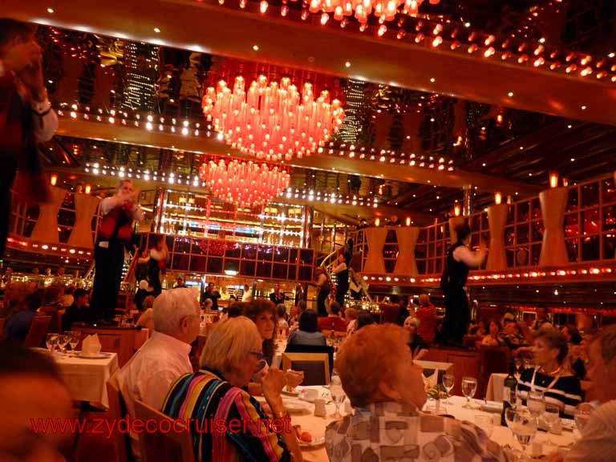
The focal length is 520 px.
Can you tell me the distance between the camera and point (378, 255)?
708 inches

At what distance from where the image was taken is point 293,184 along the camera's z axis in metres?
18.0

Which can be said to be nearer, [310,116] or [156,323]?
[156,323]

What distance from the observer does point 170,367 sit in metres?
2.41

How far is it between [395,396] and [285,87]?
22.4ft

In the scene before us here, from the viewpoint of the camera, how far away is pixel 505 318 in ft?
35.9

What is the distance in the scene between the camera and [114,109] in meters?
11.7

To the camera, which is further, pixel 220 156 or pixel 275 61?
pixel 220 156

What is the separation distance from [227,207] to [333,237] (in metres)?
5.50

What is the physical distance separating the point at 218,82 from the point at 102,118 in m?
4.16

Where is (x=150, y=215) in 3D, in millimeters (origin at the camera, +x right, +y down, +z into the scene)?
(-7286, -723, 24047)

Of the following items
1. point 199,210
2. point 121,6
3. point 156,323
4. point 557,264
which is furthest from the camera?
point 199,210

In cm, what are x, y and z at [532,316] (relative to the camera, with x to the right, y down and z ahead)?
(651, 247, 1505)

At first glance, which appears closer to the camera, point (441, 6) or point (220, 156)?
point (441, 6)

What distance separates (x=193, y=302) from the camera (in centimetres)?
273

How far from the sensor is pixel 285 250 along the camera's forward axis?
2011 cm

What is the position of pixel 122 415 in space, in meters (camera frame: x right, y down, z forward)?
(-0.75, 0.75, 2.10)

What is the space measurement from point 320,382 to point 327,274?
800cm

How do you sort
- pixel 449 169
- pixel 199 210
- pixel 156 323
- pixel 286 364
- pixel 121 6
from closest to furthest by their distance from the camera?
pixel 156 323 → pixel 286 364 → pixel 121 6 → pixel 449 169 → pixel 199 210

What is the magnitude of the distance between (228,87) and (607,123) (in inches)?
263

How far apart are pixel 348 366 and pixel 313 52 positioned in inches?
255

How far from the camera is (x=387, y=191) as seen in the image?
17.7m

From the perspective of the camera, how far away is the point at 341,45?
7.18m
